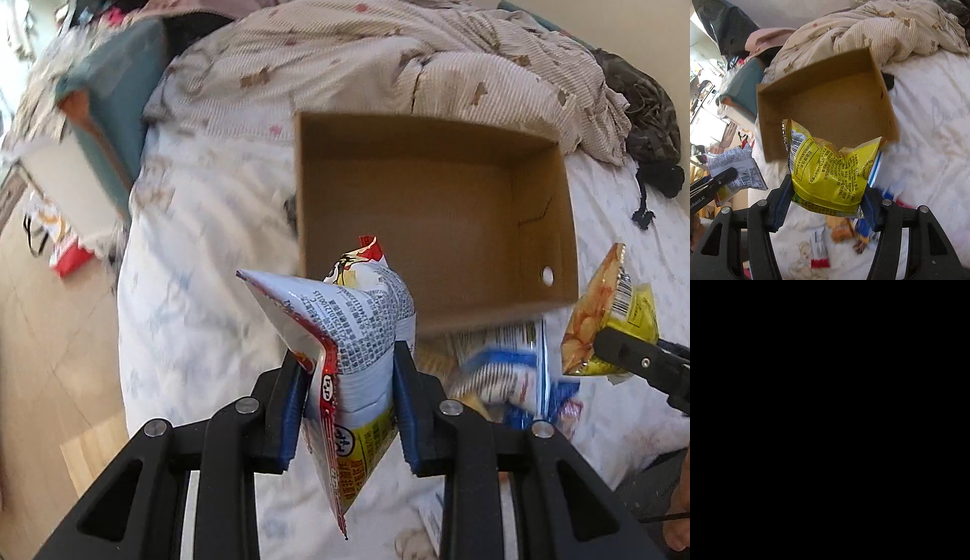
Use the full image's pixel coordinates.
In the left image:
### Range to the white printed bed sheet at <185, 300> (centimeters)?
Close to 31.5 centimeters.

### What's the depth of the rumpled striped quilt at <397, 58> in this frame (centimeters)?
The rumpled striped quilt at <397, 58> sits about 44.8 centimeters away.

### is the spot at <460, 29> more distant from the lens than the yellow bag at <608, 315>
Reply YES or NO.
YES

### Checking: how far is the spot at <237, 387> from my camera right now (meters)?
Around 0.275 meters.

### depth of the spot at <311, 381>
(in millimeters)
I'd say 97 millimeters.

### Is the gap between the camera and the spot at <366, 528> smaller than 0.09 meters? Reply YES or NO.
NO

